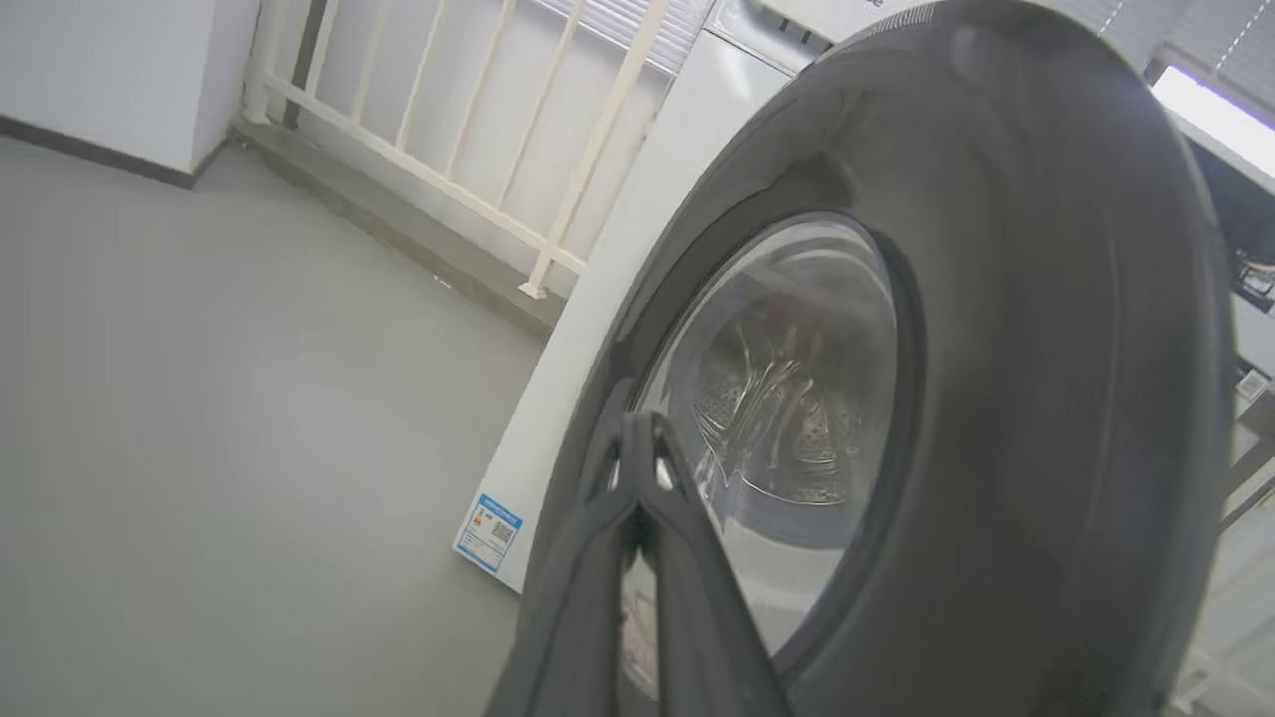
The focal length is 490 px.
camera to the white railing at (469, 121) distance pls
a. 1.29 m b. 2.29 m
a.

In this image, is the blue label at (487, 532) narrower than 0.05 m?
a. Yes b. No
b.

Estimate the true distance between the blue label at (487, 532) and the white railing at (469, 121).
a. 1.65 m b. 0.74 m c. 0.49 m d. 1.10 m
d.

